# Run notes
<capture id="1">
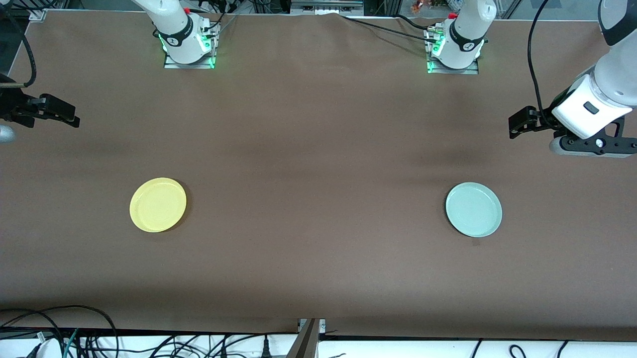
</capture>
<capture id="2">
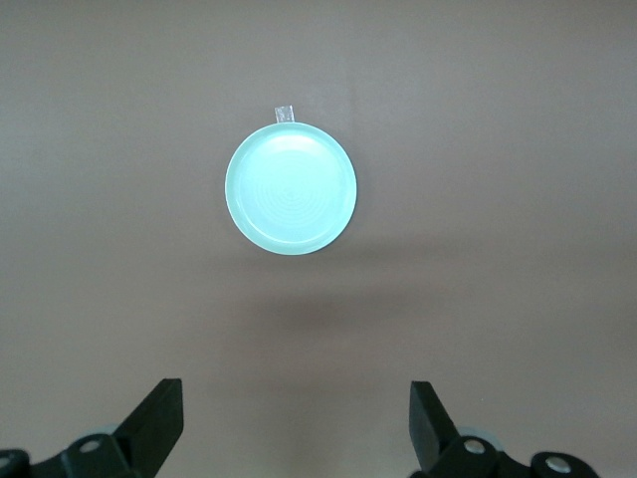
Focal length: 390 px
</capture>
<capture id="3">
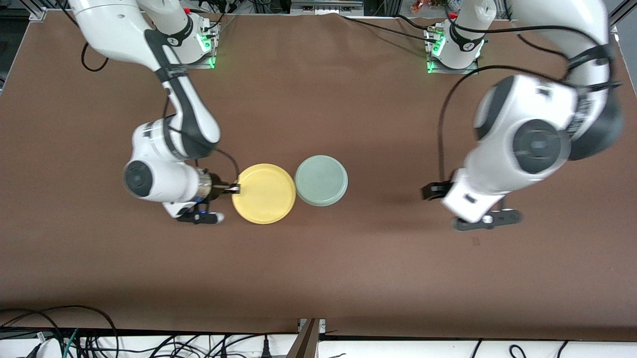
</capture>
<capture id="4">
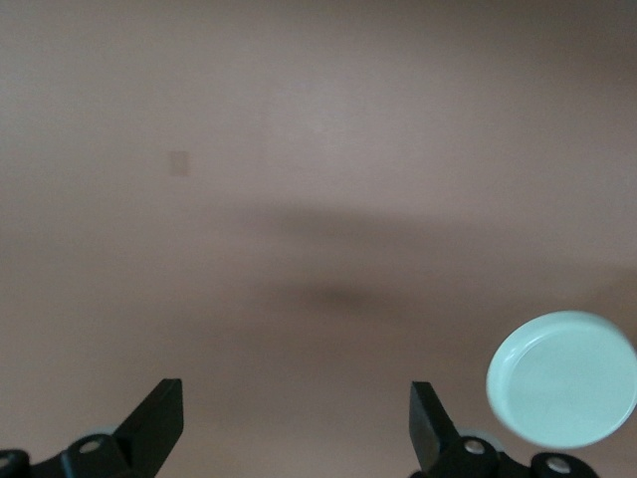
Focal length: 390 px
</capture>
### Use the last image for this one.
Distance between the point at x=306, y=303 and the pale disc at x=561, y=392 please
Just about 329 mm.

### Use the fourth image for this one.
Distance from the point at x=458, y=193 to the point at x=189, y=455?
roughly 502 mm

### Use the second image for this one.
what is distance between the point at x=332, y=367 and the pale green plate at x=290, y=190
Just about 283 mm.

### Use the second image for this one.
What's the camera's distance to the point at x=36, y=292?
About 599 mm.

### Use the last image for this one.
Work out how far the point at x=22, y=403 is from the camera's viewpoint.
535 mm from the camera.

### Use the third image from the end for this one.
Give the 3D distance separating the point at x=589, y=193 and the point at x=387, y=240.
I'd say 293 mm.

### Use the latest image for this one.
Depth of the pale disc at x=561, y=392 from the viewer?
Depth: 465 mm.

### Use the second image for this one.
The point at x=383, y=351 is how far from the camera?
About 599 mm.

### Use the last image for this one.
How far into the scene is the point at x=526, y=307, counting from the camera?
Approximately 467 mm.

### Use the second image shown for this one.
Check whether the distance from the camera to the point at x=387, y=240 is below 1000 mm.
yes

